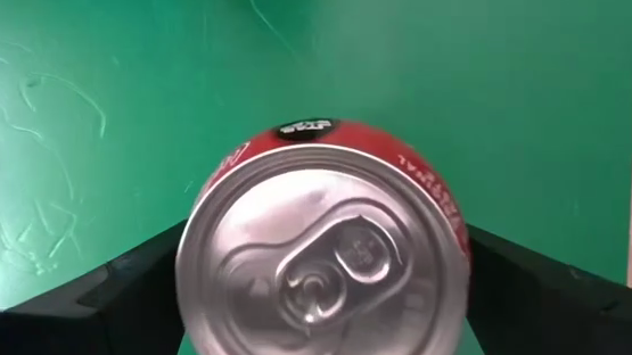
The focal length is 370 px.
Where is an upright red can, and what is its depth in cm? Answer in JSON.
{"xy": [323, 250], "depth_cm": 7.2}
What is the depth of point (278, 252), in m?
0.07
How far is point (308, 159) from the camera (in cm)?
7.2
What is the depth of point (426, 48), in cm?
17.9
